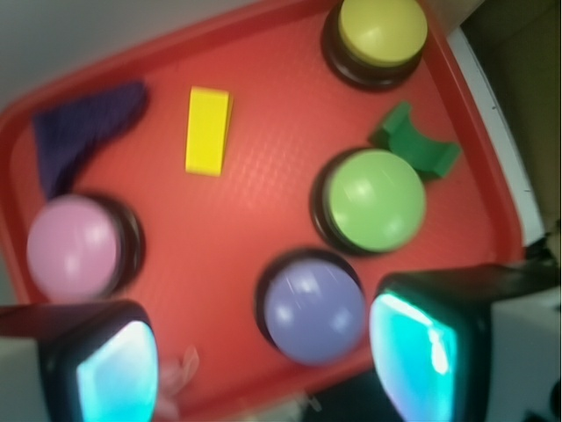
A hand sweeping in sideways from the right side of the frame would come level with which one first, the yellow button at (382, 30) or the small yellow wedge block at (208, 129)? the yellow button
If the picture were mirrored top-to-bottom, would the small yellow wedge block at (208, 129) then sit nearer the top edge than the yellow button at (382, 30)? yes
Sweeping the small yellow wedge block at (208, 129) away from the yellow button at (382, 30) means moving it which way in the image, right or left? left
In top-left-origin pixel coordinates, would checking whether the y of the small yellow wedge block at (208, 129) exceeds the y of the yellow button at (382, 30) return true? yes
